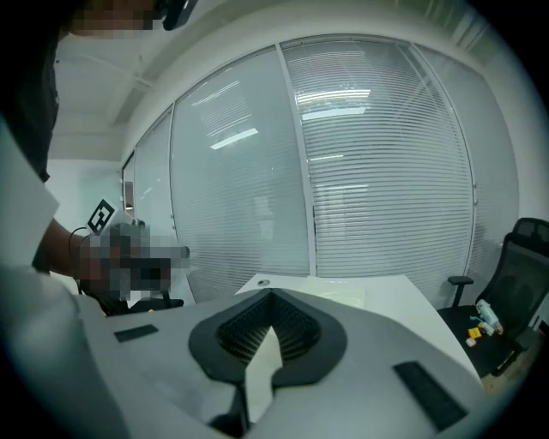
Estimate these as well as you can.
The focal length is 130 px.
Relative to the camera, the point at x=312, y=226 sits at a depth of 601 millimeters.
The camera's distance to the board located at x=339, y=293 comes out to 432 millimeters.
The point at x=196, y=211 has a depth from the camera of 820 millimeters.
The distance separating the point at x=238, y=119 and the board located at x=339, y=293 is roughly 1037 millimeters.
